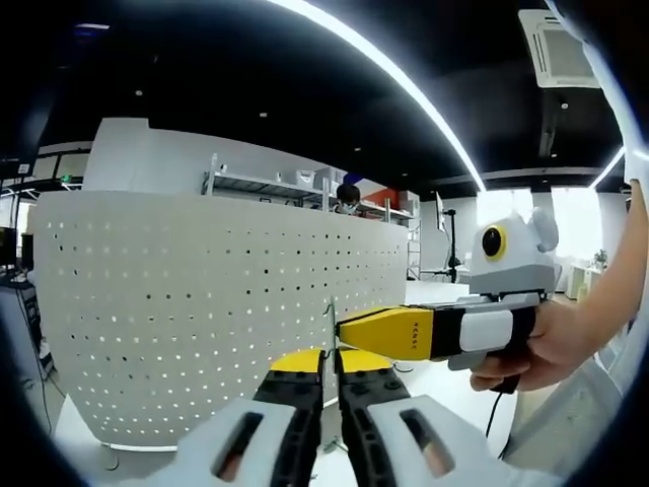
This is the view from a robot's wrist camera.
Point <293, 269> lies at roughly 11.9 in from the camera.
From where the picture was taken, point <286, 339> is about 11.5 in away.
The depth at point <348, 314> is 14.9 in.
The depth of point <235, 279> is 9.7 in.
Of point <471, 148> and point <336, 225>, the camera is closer to point <336, 225>.
From the viewpoint of this photo, point <453, 359> is 3.8 in away.
